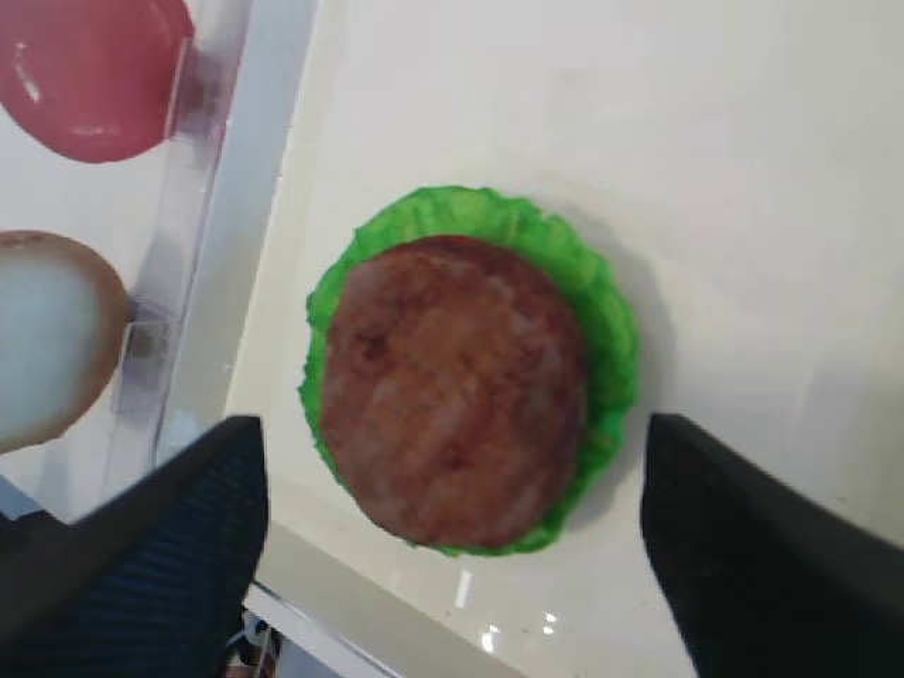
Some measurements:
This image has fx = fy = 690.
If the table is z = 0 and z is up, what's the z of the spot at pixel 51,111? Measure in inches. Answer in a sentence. Measured up from the table, the spot at pixel 51,111 is at 2.4 inches.
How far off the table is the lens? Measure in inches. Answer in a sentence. The camera is 8.3 inches above the table.
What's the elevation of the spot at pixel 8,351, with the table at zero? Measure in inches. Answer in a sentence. The spot at pixel 8,351 is 2.5 inches above the table.
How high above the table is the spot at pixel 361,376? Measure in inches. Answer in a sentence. The spot at pixel 361,376 is 2.6 inches above the table.
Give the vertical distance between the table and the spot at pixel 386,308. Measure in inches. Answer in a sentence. Relative to the table, the height of the spot at pixel 386,308 is 2.5 inches.
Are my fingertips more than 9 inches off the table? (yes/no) no
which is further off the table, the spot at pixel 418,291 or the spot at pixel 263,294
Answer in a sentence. The one that's higher is the spot at pixel 418,291.
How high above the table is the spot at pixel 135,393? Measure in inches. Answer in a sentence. The spot at pixel 135,393 is 0.8 inches above the table.
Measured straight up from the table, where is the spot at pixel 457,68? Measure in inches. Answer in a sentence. Relative to the table, the height of the spot at pixel 457,68 is 0.0 inches.
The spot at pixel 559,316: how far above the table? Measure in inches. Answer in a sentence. Measured up from the table, the spot at pixel 559,316 is at 1.5 inches.
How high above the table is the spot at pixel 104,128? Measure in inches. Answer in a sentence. Measured up from the table, the spot at pixel 104,128 is at 1.6 inches.
